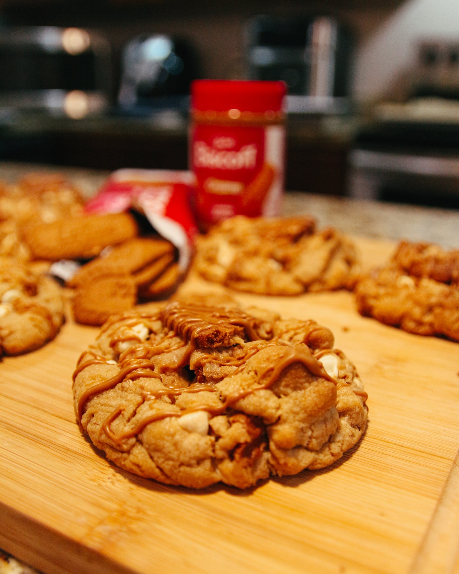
Tip to tip, the red jar measures about 9.5cm.
Between the speculoos biscuit at (78, 236) and the blurred background cookie at (276, 256), the bigger item is the blurred background cookie.
The red jar appears at a camera distance of 56.4cm.
Measured in 3D, the distance from the red jar at (237, 148) to the blurred background cookie at (276, 256) is 9.1cm.
